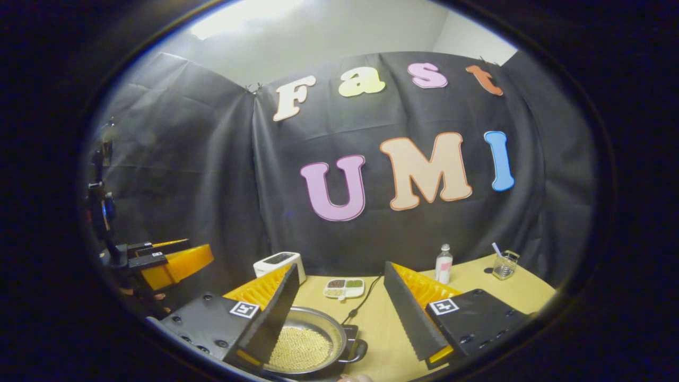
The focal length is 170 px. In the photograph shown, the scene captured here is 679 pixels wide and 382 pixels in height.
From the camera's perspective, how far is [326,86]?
0.72m

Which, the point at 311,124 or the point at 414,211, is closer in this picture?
the point at 414,211

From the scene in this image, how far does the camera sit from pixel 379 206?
0.69 meters

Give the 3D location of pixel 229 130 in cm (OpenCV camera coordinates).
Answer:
(-57.7, -38.6, 69.9)

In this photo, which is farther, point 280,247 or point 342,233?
point 280,247

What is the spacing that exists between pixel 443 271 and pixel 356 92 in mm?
933

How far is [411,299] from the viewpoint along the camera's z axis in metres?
0.08

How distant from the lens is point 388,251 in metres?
0.69

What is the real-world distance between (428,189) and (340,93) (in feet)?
2.15

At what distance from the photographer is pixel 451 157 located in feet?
1.90

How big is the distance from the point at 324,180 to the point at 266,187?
0.34 m

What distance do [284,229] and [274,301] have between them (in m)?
0.80

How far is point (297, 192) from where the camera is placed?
0.79 m

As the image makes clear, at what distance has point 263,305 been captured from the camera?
0.243 ft

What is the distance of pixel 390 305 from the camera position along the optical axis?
443 millimetres

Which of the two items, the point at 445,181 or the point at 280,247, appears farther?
the point at 280,247

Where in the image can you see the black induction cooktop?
[350, 332]

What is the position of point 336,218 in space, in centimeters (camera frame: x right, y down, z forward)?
(-1.8, 11.7, 74.6)
